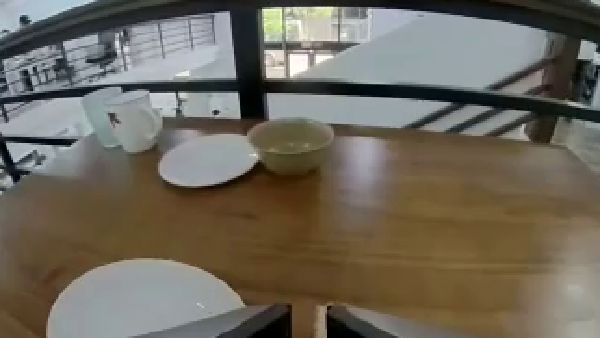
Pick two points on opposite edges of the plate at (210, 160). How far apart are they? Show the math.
Actual size ≈ 13.9 cm
Edge pixels: (161, 173), (252, 150)
Size in pixels = √((252 − 161)² + (173 − 150)²) = 94 px
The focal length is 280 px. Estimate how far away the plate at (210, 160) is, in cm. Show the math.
Distance from the camera = focal length × actual size / size in pixels = 280 × 13.9 / 94 = 41.4 cm
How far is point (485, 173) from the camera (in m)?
0.382
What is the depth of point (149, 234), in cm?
28.0
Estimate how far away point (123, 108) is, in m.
0.391
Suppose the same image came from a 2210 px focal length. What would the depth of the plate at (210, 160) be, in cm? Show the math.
Distance from the camera = focal length × actual size / size in pixels = 2210 × 13.9 / 94 = 326.8 cm
